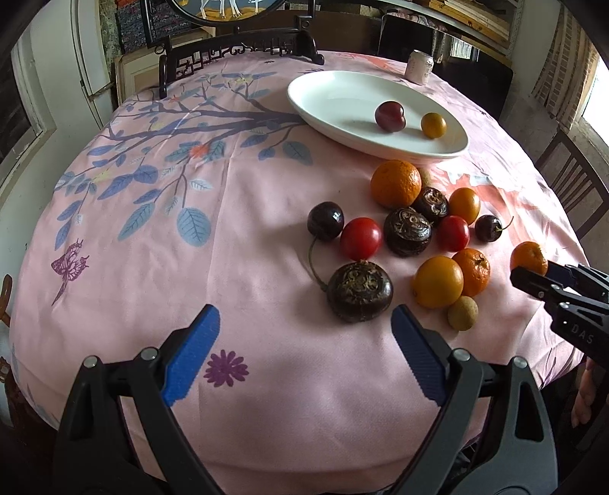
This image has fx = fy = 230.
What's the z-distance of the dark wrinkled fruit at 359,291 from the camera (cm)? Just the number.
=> 13.3
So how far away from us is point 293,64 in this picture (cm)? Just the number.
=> 42.8
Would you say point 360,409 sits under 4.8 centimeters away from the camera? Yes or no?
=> no
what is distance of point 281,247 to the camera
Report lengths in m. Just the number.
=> 0.170
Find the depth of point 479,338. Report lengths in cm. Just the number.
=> 13.1
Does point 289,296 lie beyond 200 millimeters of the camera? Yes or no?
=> no
